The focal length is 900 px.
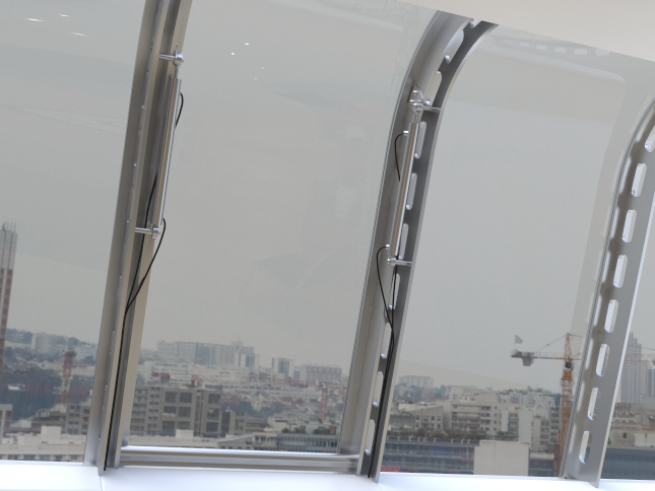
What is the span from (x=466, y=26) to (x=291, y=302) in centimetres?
182

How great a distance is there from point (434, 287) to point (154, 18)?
2223 mm

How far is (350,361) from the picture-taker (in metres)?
5.37

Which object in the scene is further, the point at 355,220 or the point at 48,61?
the point at 355,220

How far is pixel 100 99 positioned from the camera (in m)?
4.76

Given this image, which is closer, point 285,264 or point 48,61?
point 48,61

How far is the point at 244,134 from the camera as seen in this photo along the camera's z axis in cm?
500

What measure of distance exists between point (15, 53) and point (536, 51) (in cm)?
277

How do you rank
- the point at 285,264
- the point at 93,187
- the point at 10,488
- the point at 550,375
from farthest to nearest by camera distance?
the point at 550,375
the point at 285,264
the point at 93,187
the point at 10,488

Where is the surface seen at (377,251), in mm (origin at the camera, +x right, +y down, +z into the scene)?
(293, 33, 5281)

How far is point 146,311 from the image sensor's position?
16.3 ft

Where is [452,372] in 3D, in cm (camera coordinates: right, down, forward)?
(78, 80, 558)

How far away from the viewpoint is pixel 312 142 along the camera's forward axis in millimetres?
5115

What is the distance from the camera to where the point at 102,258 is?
487 centimetres

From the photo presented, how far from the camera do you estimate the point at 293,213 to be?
202 inches

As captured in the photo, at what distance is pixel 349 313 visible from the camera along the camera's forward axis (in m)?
5.33

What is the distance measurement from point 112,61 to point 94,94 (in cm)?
19

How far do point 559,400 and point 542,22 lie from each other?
9.01 feet

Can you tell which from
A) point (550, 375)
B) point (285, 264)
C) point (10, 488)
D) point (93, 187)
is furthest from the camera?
point (550, 375)

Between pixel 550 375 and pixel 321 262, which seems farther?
pixel 550 375

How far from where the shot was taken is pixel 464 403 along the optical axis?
18.5 feet

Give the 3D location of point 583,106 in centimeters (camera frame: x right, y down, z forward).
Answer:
(156, -85, 544)

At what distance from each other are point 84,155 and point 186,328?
42.4 inches
